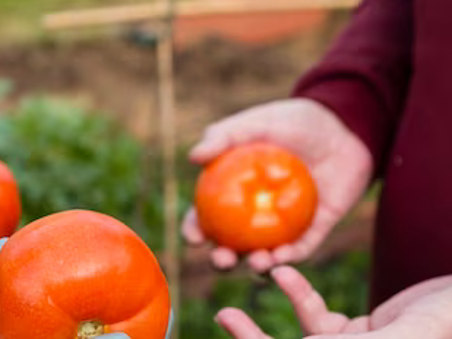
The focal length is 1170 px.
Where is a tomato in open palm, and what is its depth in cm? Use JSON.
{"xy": [255, 197], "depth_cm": 75.2}
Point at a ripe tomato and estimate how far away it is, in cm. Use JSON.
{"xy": [76, 290], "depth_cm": 58.5}
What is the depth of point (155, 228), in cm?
108.7
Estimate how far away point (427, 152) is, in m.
0.677
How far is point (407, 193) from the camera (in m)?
0.685
